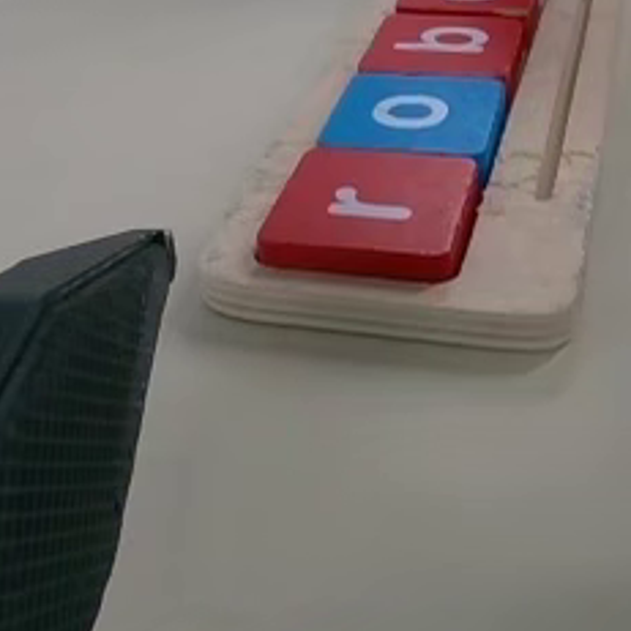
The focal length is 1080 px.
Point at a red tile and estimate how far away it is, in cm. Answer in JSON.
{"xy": [356, 214], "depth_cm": 16.3}
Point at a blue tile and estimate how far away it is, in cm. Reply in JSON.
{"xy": [386, 113], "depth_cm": 19.0}
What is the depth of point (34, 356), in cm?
7.0
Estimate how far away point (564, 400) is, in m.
0.146
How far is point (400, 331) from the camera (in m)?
0.155
